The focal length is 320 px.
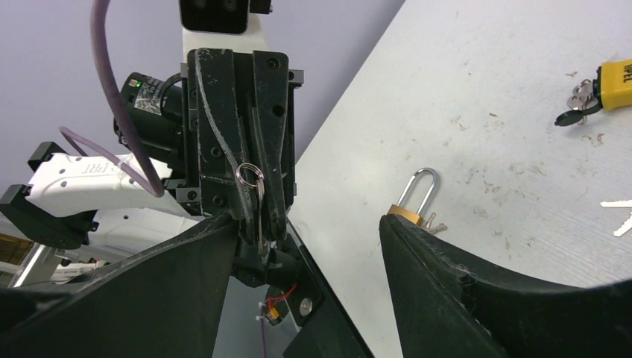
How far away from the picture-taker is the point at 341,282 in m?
0.513

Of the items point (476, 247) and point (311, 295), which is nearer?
point (476, 247)

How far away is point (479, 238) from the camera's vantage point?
0.376 m

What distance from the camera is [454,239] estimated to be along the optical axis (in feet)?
1.316

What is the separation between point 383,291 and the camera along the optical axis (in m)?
0.446

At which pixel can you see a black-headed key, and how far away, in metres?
(572, 118), 0.336 metres

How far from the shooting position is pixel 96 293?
0.056 m

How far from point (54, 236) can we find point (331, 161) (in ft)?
1.554

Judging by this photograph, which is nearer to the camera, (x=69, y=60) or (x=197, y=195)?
(x=197, y=195)

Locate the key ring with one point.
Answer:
(249,176)

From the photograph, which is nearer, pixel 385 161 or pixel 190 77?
pixel 190 77

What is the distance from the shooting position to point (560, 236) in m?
0.317

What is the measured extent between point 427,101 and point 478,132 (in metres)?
0.126

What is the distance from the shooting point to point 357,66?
80.1 cm

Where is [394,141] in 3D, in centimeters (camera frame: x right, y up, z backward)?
(14.1, 6.4, -56.3)

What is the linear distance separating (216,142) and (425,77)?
0.487m

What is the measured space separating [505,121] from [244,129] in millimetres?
378

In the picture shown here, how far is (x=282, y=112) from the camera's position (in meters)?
0.191

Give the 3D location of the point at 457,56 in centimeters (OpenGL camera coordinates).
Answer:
(23.9, 20.3, -53.6)
